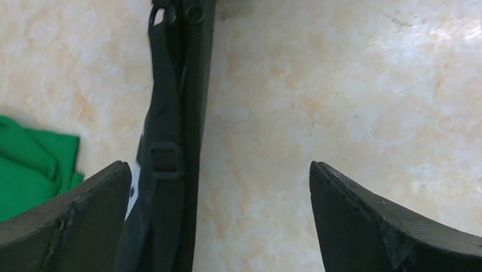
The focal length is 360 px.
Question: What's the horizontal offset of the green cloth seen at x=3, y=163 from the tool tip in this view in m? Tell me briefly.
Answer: About 0.254m left, I think.

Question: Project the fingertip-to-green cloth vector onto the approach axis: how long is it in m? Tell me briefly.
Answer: Around 0.156m to go.

